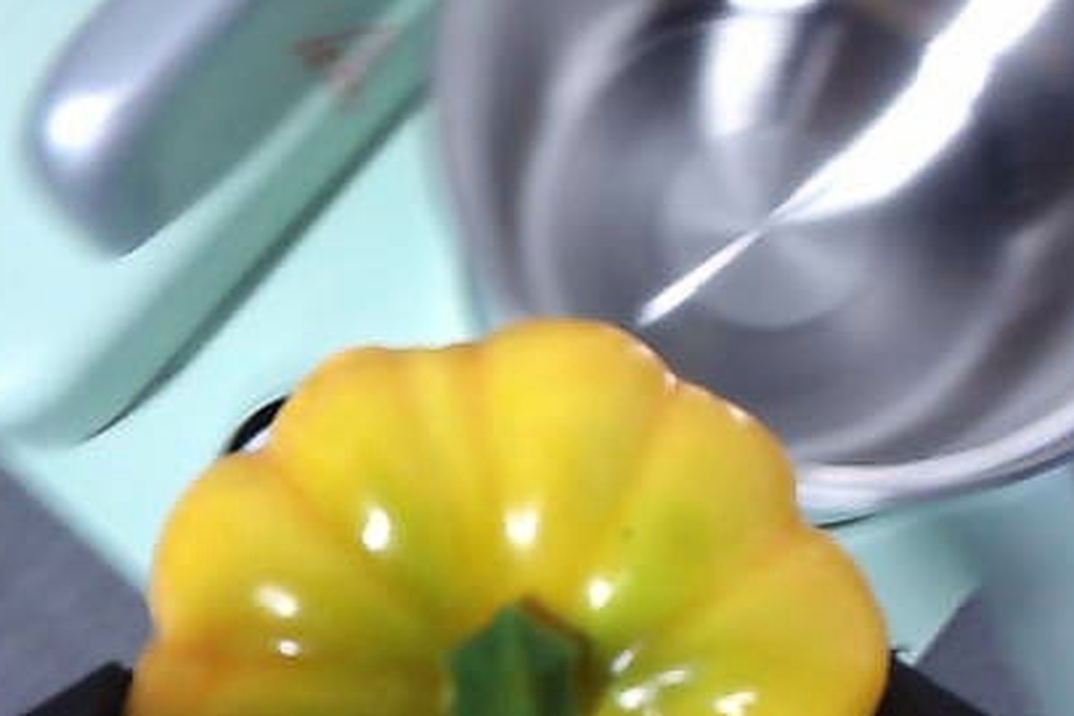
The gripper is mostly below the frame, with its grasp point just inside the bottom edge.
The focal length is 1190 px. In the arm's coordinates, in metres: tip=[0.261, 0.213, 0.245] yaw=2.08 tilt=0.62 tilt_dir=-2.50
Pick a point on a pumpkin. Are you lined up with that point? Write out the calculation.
Pumpkin: pixel (510, 680)
Spot straight below the gripper: (502, 699)
Error right in the image: about 0.003 m
Error up in the image: about 0.002 m
Image right, in the arm's axes = (cos(yaw), sin(yaw)) = (cos(2.08), sin(2.08)) = (-0.487, 0.873)
Image up, in the arm's axes = (-sin(yaw), cos(yaw)) = (-0.873, -0.487)
Move = error right * image right + error up * image up = 0.003 * (-0.487, 0.873) + 0.002 * (-0.873, -0.487) = (-0.003, 0.002) m
Target = tip + move = (0.261, 0.213) + (-0.003, 0.002) = (0.258, 0.215) m
Length of the move = sqrt((-0.003)^2 + 0.002^2) = 0.004 m
Lined up (within 0.02 m)? 0.004 < 0.02, so yes
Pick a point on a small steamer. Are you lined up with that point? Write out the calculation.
Small steamer: pixel (873, 99)
Spot straight below the gripper: (502, 699)
Error right in the image: about 0.076 m
Error up in the image: about 0.141 m
Image right, in the arm's axes = (cos(yaw), sin(yaw)) = (cos(2.08), sin(2.08)) = (-0.487, 0.873)
Image up, in the arm's axes = (-sin(yaw), cos(yaw)) = (-0.873, -0.487)
Move = error right * image right + error up * image up = 0.076 * (-0.487, 0.873) + 0.141 * (-0.873, -0.487) = (-0.160, -0.002) m
Target = tip + move = (0.261, 0.213) + (-0.160, -0.002) = (0.101, 0.211) m
Length of the move = sqrt((-0.160)^2 + (-0.002)^2) = 0.160 m
Lined up (within 0.02 m)? 0.160 >= 0.02, so no
